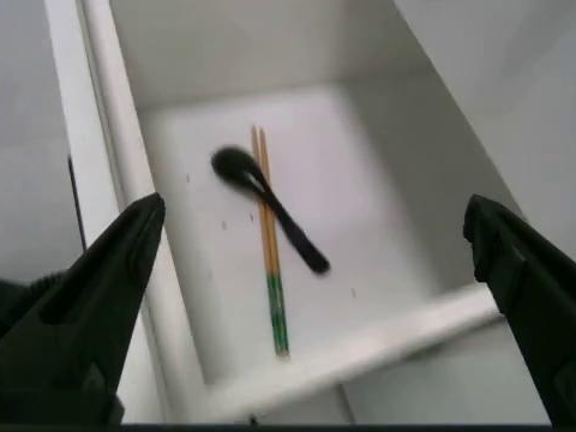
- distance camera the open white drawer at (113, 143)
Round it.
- 10 inches
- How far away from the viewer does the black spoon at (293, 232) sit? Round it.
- 15 inches
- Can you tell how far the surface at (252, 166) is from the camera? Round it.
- 15 inches
